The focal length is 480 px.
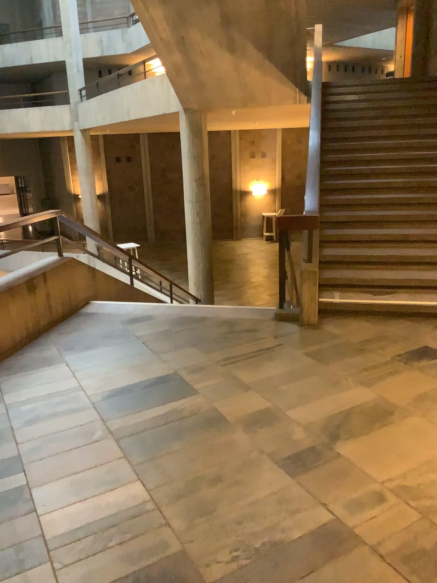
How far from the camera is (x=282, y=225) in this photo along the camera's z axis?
389 centimetres

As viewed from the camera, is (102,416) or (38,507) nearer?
(38,507)

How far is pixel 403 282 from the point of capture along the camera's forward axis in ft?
14.7

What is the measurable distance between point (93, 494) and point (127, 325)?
2.14 meters

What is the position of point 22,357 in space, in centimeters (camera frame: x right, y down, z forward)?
(-144, 54, 357)

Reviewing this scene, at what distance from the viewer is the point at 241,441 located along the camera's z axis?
8.18 feet

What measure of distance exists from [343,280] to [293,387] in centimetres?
190

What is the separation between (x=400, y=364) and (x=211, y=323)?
1612mm

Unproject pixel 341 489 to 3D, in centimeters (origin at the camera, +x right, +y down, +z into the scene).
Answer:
(54, 90, 212)

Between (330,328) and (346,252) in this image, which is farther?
(346,252)

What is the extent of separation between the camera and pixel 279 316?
4.36 meters

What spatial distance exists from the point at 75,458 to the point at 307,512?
1.15 metres

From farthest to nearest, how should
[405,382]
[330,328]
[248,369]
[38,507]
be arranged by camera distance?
[330,328], [248,369], [405,382], [38,507]

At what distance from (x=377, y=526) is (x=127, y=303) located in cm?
338

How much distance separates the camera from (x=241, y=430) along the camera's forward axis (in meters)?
2.60

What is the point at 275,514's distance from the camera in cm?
199

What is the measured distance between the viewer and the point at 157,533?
6.30 ft

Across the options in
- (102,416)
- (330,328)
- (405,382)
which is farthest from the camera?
(330,328)

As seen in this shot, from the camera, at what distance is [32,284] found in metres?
3.97

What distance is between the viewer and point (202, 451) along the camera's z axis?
95.5 inches

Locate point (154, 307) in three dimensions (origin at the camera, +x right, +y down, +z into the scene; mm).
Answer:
(-605, 215, 4664)

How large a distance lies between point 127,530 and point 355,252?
12.1 ft

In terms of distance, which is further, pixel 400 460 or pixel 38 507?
pixel 400 460
